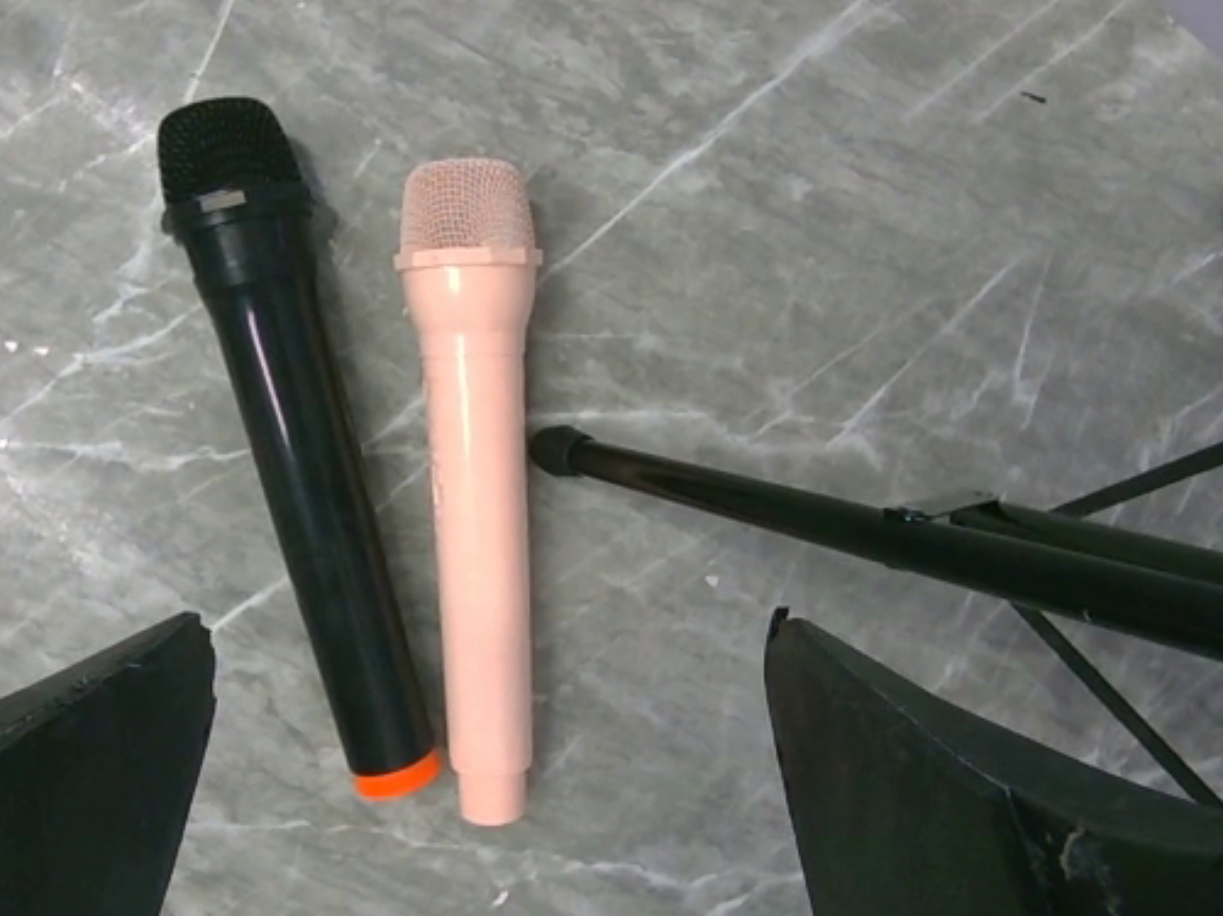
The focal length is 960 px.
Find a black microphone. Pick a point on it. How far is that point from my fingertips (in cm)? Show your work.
Where the fingertips would meet: at (486, 637), depth ≈ 14.9 cm
Black microphone: at (294, 450), depth ≈ 32.0 cm
Forward = object depth - fingertip depth = 32.0 - 14.9 = 17.1 cm
Right of the fingertips ≈ -7.0 cm
Down from the fingertips ≈ -4.1 cm
Distance = √(forward² + right² + down²) = √(17.1² + (-7.0)² + (-4.1)²) = 18.9 cm
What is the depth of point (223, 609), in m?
0.362
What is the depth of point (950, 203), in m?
0.359
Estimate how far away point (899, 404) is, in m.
0.369
